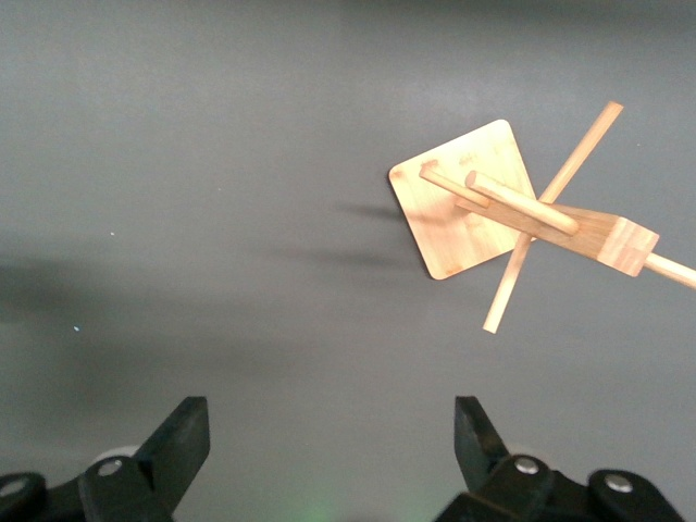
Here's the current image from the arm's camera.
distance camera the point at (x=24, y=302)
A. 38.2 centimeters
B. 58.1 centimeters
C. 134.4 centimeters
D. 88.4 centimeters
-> B.
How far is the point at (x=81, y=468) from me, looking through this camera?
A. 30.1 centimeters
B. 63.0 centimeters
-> B.
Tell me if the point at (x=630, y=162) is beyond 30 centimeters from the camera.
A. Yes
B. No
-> A.
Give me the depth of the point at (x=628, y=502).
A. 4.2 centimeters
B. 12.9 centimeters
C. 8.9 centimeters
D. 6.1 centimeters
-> C.
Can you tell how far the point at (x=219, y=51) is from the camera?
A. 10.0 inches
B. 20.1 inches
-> B.
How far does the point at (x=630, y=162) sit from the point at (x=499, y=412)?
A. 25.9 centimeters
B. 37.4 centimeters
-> B.
